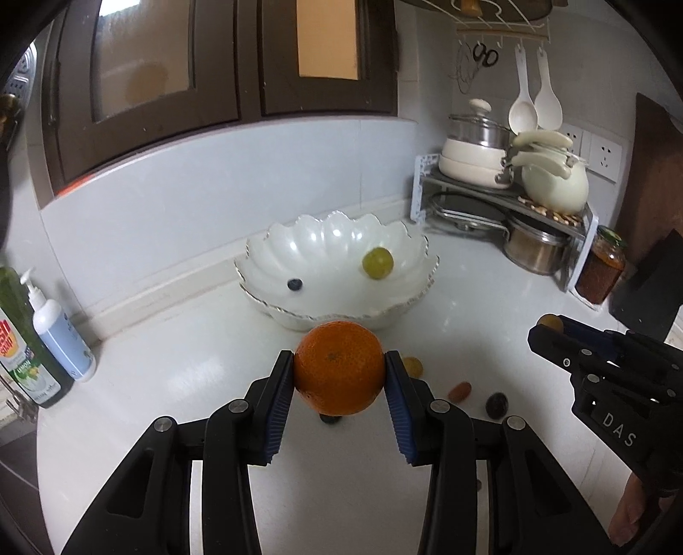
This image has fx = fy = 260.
Query: 20cm — is the orange @ <338, 368> closer than that to the camera? (yes/no)
Result: yes
Query: Is it the case that pixel <400, 489> lies farther from the camera than the white bench @ <179, 363>? (yes/no)
Result: no
Query: Would you say pixel <541, 235> sits under 89cm away from the camera? (yes/no)
Result: yes
Query: How far is the dark round fruit @ <496, 404> from me, looking through this camera? Reply in plain English.
Result: From the lens, the dark round fruit @ <496, 404> is about 21.5cm away.
Query: What distance is pixel <443, 90> from the camera at? Reply in plain English.
Result: The depth of pixel <443, 90> is 50.8cm.
Query: Pixel <465, 161>: less than 30cm from camera? (yes/no)
Result: no
Query: Give me the depth of pixel <556, 381>. Reply in plain English.
Result: Along the camera's viewing axis, pixel <556, 381> is 24.0cm out.
